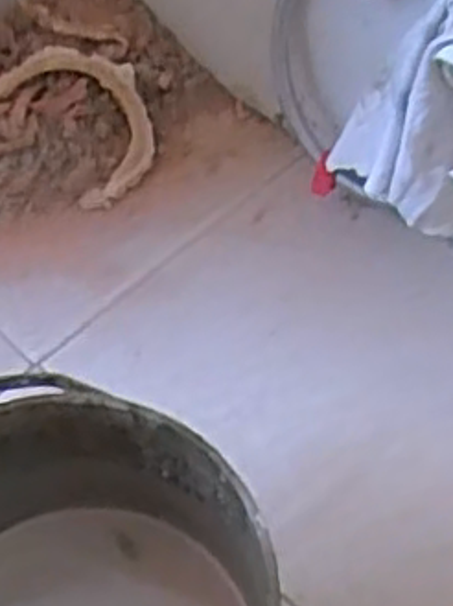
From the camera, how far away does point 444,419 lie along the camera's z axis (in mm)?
689

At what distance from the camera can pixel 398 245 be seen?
0.764 m

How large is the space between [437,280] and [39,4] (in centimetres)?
39.2

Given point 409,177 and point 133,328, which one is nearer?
point 409,177

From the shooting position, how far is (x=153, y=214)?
31.00 inches

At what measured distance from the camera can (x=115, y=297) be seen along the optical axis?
0.750 metres

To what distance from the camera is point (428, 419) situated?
0.690m

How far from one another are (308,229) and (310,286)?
0.047m

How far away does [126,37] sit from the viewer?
85.1 cm

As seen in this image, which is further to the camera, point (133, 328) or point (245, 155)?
point (245, 155)

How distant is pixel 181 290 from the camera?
0.750 m

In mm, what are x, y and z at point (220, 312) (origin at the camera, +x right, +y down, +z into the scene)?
(-4, 6, 739)

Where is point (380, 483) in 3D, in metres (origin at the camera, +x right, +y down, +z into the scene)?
(0.094, 0.109, 0.665)

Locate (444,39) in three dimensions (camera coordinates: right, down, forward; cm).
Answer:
(10.9, -13.1, 53.2)

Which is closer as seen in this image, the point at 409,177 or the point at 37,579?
the point at 37,579

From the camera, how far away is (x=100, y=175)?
2.638 feet

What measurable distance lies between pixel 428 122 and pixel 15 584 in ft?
1.043

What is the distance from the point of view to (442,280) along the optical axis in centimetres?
74.8

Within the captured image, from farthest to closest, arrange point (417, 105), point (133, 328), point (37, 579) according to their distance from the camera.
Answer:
point (133, 328) → point (417, 105) → point (37, 579)

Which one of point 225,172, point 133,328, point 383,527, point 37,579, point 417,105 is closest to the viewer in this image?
point 37,579

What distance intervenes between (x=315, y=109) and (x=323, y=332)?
0.555 ft

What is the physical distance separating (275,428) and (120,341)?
11.8cm

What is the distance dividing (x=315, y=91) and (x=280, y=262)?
0.408 feet
